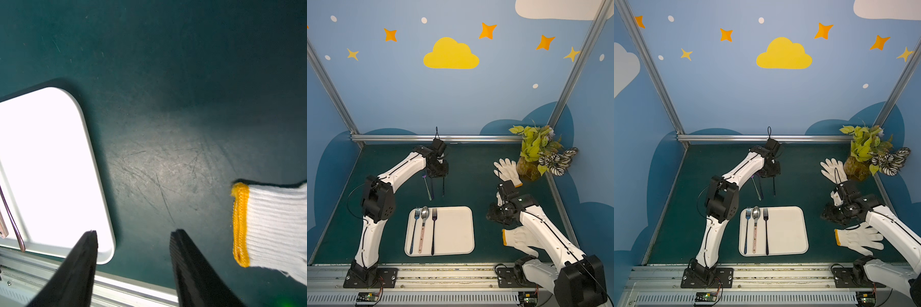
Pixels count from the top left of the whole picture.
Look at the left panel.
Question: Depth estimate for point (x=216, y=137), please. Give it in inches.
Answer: 6.5 inches

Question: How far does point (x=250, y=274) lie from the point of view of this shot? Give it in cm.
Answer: 19.6 centimetres

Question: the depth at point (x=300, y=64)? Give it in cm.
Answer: 13.9 centimetres

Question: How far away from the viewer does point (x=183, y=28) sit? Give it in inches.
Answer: 5.7 inches

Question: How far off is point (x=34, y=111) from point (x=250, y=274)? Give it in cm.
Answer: 29.9 centimetres

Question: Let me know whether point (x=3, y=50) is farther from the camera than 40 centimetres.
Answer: no

